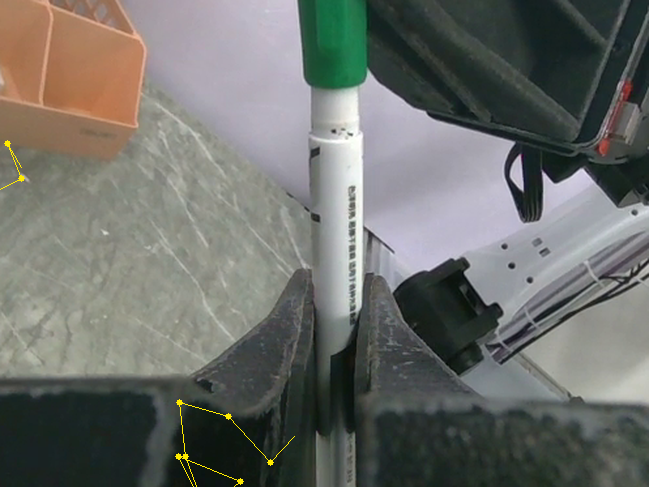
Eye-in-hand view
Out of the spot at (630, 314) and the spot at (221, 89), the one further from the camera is the spot at (630, 314).
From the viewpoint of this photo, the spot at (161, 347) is 41 cm away.
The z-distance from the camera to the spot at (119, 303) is 41 cm.
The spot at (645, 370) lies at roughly 108 cm from the camera.
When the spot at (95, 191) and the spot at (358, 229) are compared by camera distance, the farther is the spot at (95, 191).
